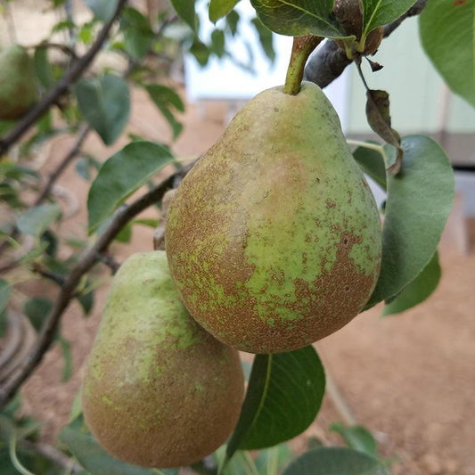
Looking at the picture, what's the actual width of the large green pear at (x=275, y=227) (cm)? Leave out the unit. 7.1
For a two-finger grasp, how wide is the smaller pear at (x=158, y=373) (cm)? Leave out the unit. 6.5
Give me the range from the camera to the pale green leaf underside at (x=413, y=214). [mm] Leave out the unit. 308
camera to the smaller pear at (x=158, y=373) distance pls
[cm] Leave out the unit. 33.0
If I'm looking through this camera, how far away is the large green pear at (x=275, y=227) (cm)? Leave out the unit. 26.9
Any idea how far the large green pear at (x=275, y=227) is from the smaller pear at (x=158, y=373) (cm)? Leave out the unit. 9.5
